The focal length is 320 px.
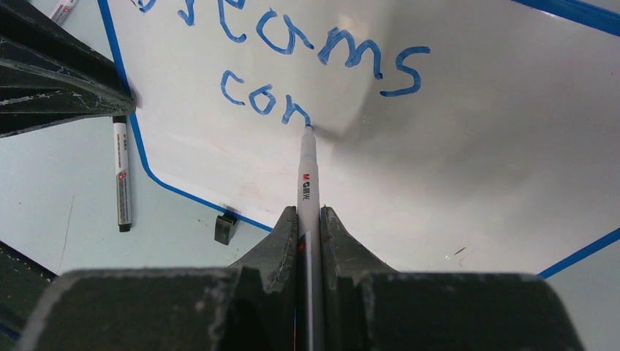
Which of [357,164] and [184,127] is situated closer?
[357,164]

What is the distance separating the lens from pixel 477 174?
0.166 m

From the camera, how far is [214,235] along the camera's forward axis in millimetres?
286

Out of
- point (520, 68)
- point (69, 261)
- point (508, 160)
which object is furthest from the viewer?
point (69, 261)

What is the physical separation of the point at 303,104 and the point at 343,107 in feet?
0.074

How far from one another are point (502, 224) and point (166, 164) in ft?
0.790

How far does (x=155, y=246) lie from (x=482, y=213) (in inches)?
10.59

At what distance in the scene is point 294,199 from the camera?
230 millimetres

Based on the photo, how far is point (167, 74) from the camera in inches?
7.36

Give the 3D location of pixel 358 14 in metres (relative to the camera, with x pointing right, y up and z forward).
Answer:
(0.020, 0.069, 0.132)

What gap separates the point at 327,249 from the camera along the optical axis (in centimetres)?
9.3

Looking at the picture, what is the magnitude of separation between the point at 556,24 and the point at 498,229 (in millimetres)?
116

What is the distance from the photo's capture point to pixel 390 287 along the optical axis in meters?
0.033

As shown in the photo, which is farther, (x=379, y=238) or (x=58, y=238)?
(x=58, y=238)

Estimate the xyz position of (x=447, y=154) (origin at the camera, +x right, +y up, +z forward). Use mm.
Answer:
(70, 12, 164)

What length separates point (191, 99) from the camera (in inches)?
7.68

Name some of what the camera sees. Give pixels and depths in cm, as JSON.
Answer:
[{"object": "white marker", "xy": [306, 179], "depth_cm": 15.0}]

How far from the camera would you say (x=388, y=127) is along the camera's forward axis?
0.164 m
